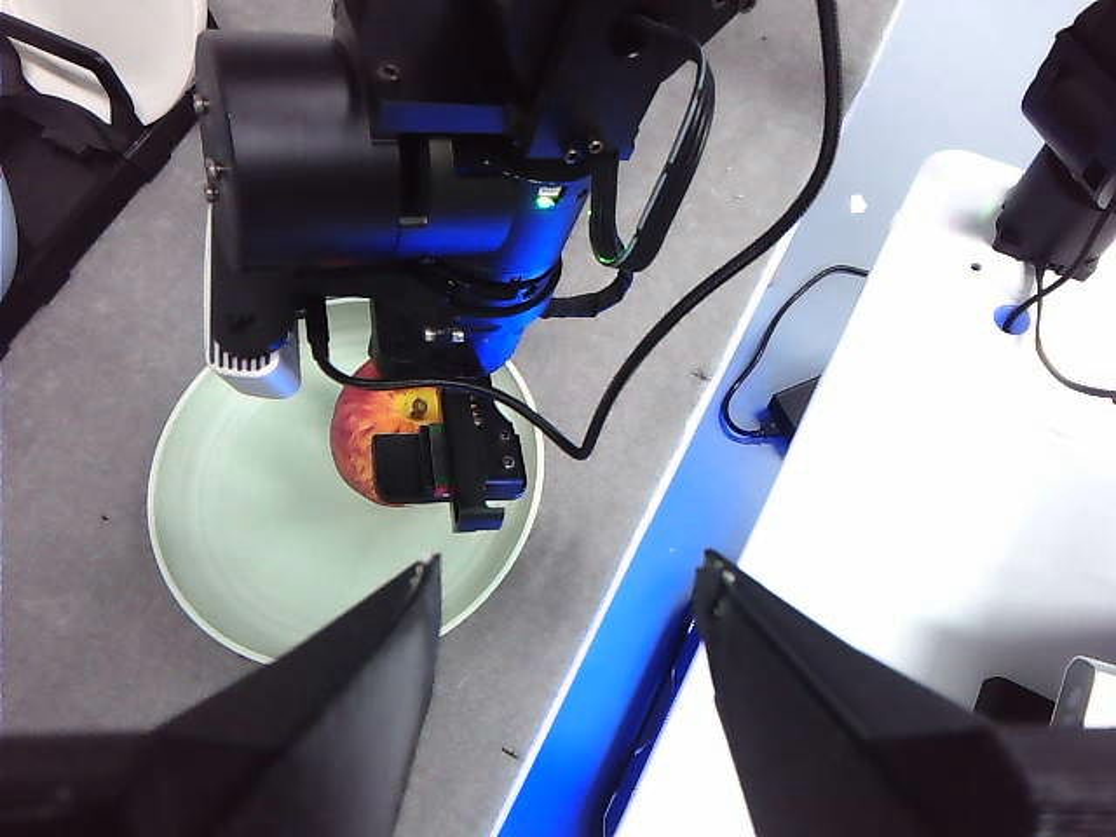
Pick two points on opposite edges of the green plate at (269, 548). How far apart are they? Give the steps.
Real span ≈ 18.9 cm
Edges: (150, 473), (506, 572)
Span in the image = √((506 - 150)² + (572 - 473)²) = 370 px
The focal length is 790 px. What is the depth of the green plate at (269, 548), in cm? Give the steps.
Depth = focal length · real span / span in the image = 790 · 18.9 / 370 = 40.4 cm
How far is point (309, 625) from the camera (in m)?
0.395
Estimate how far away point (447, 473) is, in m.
0.307
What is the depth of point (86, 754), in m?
0.055
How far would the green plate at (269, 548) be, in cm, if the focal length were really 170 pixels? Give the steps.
Depth = focal length · real span / span in the image = 170 · 18.9 / 370 = 8.7 cm
